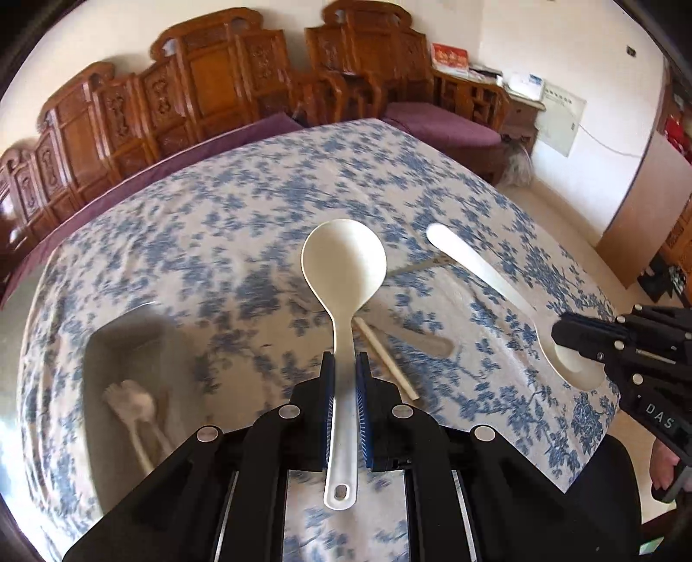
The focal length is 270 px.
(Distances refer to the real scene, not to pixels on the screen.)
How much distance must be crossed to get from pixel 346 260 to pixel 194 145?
3.933ft

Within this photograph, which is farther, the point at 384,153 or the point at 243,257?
the point at 384,153

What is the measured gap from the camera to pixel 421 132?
2.563 ft

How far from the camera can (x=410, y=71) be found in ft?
3.423

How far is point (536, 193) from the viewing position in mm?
1350

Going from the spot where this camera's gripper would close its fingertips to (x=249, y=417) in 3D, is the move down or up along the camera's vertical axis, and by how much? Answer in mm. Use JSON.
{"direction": "down", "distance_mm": 69}

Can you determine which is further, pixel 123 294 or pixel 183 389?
pixel 123 294

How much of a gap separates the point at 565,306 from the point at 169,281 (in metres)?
0.506

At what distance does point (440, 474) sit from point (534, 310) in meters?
0.131

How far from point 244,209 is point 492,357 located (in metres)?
0.376

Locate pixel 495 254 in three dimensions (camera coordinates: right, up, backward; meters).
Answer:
(0.194, 0.051, -0.302)

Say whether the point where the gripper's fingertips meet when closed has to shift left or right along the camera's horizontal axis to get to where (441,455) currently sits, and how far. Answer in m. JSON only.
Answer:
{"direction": "right", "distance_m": 0.026}

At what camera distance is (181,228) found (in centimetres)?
35.0

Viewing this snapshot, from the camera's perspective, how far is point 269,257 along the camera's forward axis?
304 millimetres

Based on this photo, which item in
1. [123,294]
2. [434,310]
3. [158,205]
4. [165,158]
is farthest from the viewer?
[165,158]

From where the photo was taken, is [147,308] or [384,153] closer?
[147,308]

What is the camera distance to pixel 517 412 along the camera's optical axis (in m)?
0.188

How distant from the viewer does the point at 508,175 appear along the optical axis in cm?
130.4

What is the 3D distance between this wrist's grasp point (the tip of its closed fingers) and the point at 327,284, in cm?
5.1

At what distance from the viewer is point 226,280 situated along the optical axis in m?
0.285

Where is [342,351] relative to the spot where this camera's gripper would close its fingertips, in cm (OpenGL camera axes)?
(-0.1, 0.6, -0.3)

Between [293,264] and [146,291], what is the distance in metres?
0.207

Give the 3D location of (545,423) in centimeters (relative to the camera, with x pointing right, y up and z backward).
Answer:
(19.0, -12.2, -17.6)

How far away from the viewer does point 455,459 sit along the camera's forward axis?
0.064 meters

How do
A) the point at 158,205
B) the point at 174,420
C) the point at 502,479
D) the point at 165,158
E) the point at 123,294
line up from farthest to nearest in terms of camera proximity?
the point at 165,158, the point at 158,205, the point at 123,294, the point at 174,420, the point at 502,479

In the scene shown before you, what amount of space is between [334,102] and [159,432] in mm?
835

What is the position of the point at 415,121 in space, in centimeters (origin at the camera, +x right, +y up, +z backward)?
(27.1, 66.6, -84.2)
